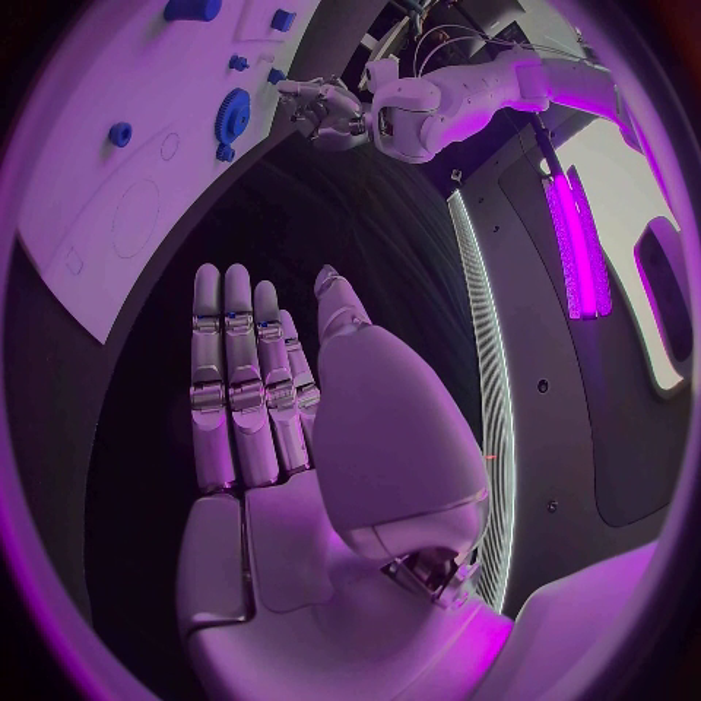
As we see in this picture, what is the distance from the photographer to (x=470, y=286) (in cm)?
157.4

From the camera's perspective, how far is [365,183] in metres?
1.064

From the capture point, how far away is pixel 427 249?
4.272ft

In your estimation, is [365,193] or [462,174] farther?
[462,174]

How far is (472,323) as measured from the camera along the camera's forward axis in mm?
1465

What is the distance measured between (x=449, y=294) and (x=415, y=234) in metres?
0.426

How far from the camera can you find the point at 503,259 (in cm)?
140.6

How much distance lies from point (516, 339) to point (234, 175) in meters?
1.748

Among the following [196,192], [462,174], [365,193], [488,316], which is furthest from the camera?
[462,174]

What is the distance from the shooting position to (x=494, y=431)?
1.062 meters

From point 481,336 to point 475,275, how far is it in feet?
1.879

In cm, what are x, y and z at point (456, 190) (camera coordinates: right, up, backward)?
(167.9, 193.7, -232.1)

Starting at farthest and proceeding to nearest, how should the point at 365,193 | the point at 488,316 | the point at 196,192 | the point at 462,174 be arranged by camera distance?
1. the point at 462,174
2. the point at 488,316
3. the point at 365,193
4. the point at 196,192

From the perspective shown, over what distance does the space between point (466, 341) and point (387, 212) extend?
91.4 centimetres

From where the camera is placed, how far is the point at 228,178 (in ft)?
0.847

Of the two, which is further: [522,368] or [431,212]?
[431,212]

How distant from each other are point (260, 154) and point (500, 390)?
1636 mm

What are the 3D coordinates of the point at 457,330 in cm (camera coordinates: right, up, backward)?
(78.7, 11.3, -124.4)

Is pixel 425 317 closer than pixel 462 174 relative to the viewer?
Yes

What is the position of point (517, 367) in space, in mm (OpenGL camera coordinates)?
(1247, -94, -1103)

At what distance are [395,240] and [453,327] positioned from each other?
60.8 centimetres

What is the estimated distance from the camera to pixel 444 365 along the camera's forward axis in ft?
3.397

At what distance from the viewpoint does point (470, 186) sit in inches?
79.22
